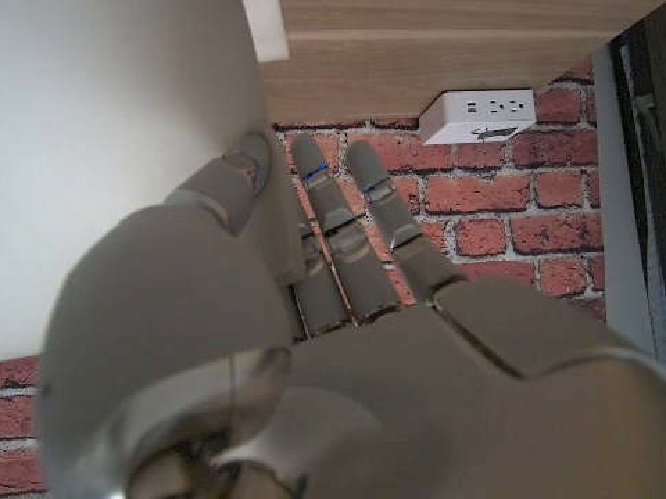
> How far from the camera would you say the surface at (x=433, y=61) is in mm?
402 mm
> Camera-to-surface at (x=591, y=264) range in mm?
601 mm
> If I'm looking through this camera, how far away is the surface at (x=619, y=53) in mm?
1493 mm
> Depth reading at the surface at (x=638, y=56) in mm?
1467 mm
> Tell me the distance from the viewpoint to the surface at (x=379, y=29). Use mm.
335 mm
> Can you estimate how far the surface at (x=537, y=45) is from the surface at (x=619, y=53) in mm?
1532 mm
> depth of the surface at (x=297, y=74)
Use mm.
380 mm
